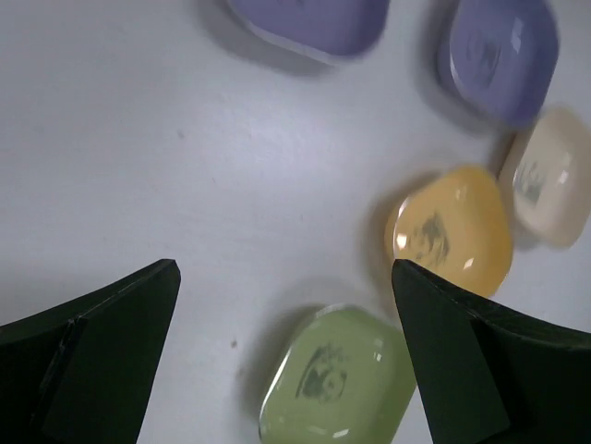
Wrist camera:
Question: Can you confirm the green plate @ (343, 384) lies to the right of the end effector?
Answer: yes

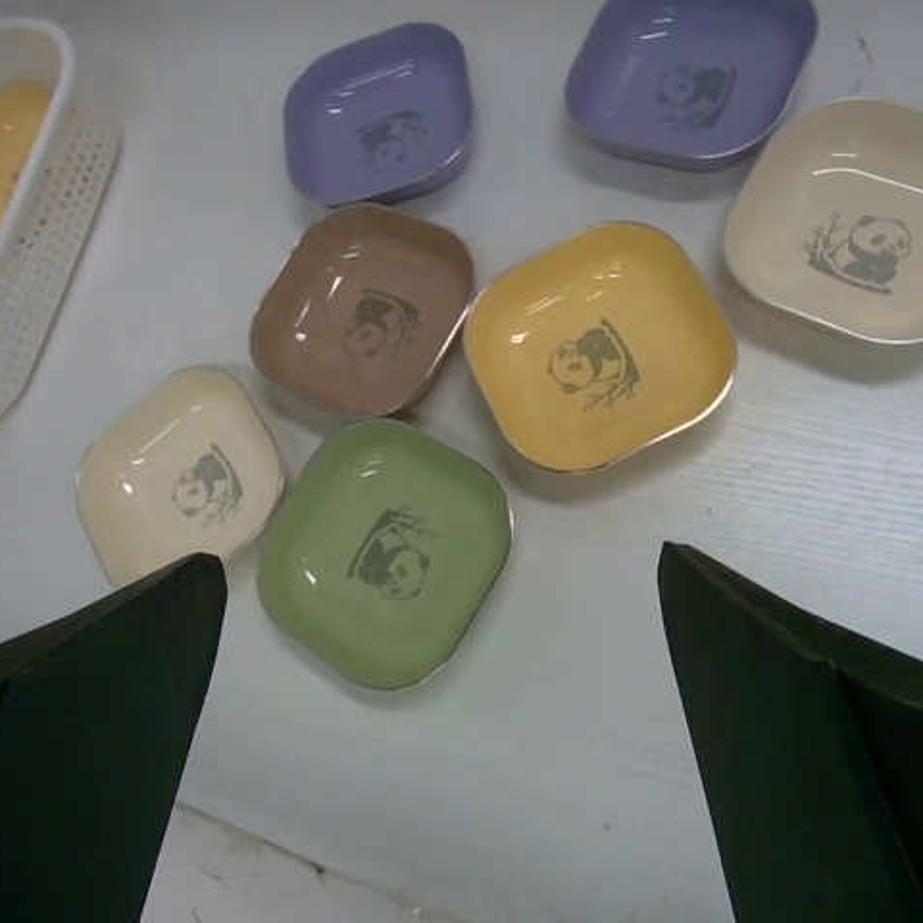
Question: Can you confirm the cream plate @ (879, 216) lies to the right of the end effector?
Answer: yes

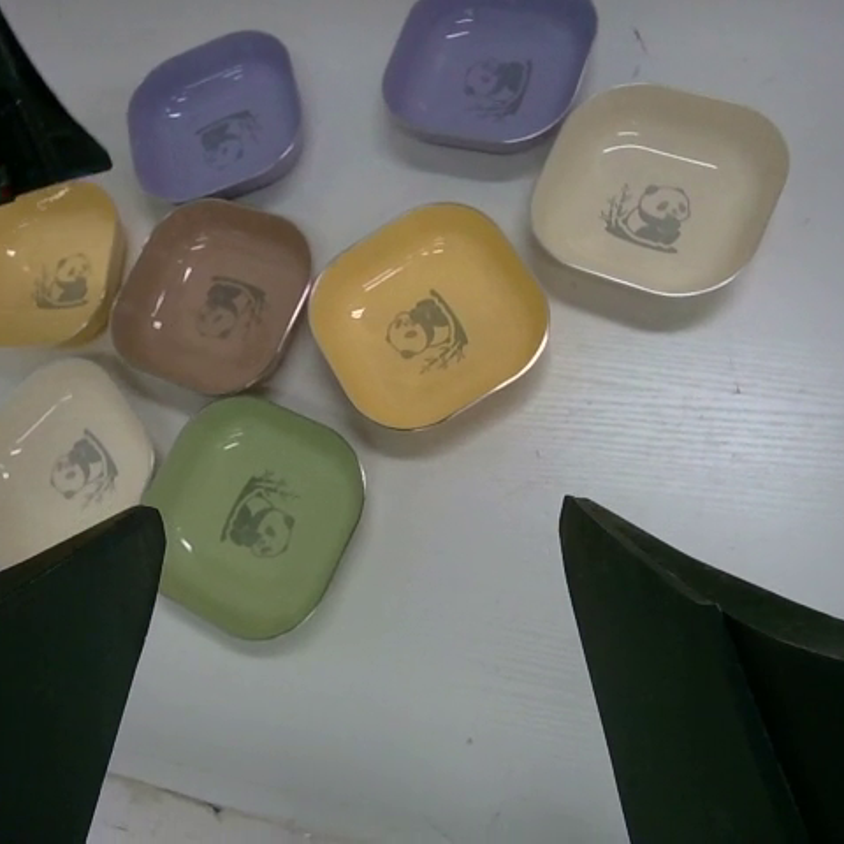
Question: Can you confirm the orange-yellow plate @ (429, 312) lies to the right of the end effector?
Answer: yes

